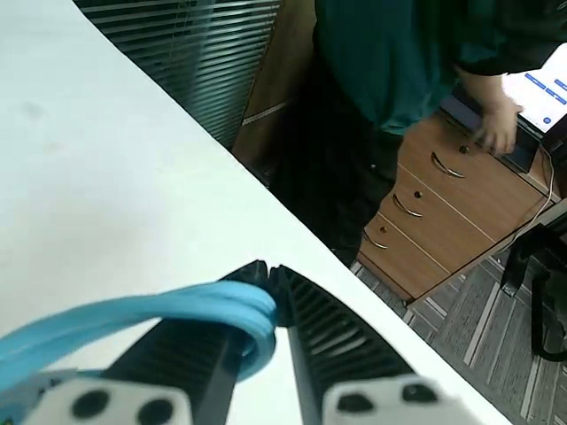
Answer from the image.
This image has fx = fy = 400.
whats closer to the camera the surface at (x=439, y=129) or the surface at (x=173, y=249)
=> the surface at (x=173, y=249)
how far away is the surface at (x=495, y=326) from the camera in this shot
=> 1.436 m
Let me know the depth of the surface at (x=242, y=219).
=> 0.425 m
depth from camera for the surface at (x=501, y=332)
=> 1.431 m
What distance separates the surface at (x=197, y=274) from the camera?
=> 0.371 m
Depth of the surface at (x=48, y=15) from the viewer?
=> 0.481 m
